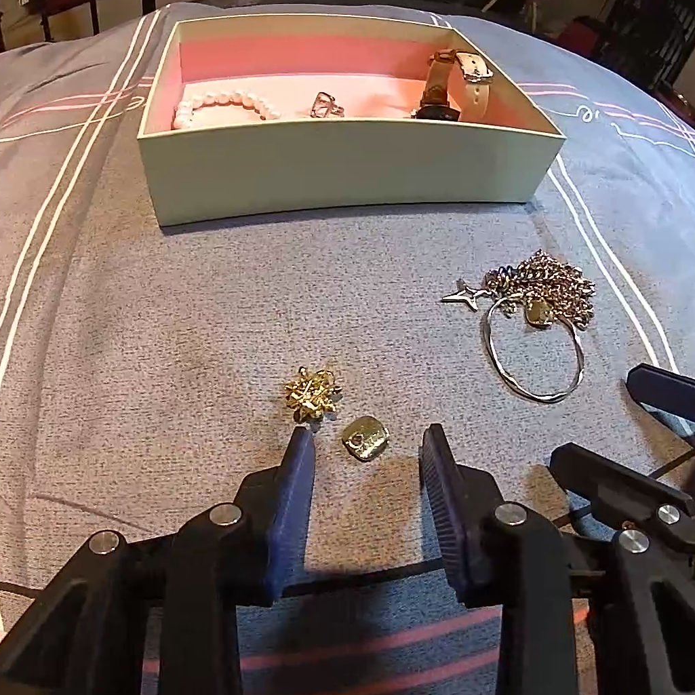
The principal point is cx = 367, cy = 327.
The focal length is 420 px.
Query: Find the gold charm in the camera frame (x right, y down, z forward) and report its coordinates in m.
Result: -0.001, 0.034, 0.129
